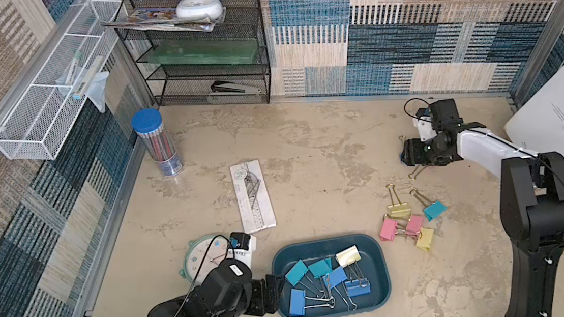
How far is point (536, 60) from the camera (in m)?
1.14
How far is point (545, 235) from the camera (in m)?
0.58
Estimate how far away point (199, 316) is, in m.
0.59
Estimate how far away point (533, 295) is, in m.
0.62
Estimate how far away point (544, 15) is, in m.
1.05
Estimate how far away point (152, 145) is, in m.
0.95
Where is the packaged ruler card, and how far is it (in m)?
(257, 213), 0.972 m
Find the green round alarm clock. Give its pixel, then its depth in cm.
(202, 253), 89.1 cm
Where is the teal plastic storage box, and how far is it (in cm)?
(320, 277), 85.7 cm
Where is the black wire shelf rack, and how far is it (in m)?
(194, 47), 1.059 m
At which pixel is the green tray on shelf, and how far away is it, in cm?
(233, 50), 107.9 cm
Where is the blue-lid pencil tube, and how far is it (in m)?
(148, 123), 0.915 m
